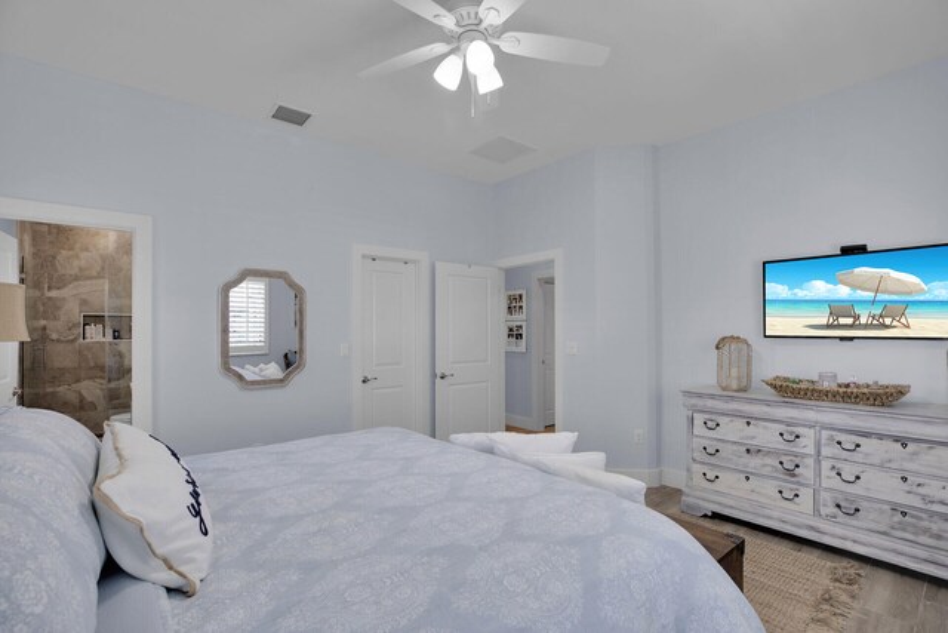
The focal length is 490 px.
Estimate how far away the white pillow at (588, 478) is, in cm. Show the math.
Edge pixels: (543, 465), (645, 500)
Real span ≈ 39.0 cm
Span in the image = √((645 - 543)² + (500 - 465)²) = 108 px
Distance = focal length · real span / span in the image = 490 · 39.0 / 108 = 176.9 cm
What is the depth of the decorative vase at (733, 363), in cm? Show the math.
Edge pixels: (733, 335), (733, 391)
Real span ≈ 39.7 cm
Span in the image = 391 - 335 = 56 px
Distance = focal length · real span / span in the image = 490 · 39.7 / 56 = 347.4 cm
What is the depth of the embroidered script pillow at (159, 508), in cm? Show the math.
Edge pixels: (152, 435), (152, 583)
Real span ≈ 33.4 cm
Span in the image = 583 - 435 = 148 px
Distance = focal length · real span / span in the image = 490 · 33.4 / 148 = 110.6 cm
